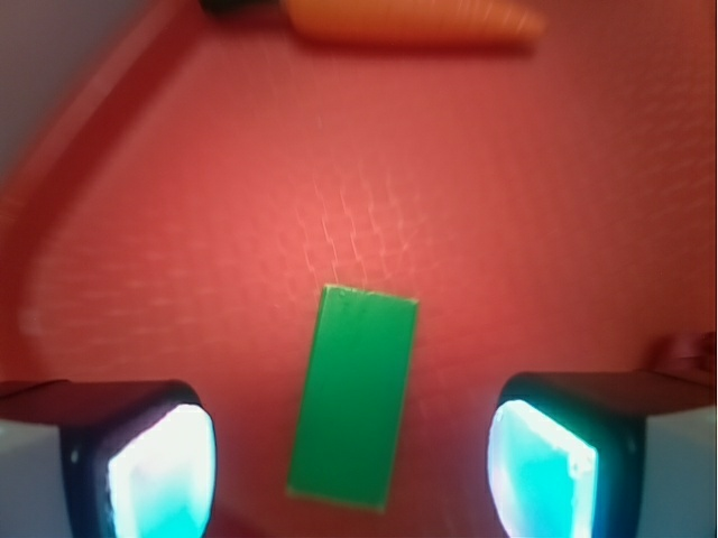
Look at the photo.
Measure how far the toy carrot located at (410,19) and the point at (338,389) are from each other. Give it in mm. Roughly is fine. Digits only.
134
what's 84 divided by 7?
it's 12
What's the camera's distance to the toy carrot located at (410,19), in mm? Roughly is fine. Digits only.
132
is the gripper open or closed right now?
open, nothing between the pads is gripped
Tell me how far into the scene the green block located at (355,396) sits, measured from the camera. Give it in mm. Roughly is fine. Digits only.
112
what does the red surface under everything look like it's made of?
it looks like textured plastic.
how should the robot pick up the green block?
line the fingers up with its two long sides and squeeze gently.
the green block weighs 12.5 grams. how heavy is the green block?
it weighs 12.5 grams.
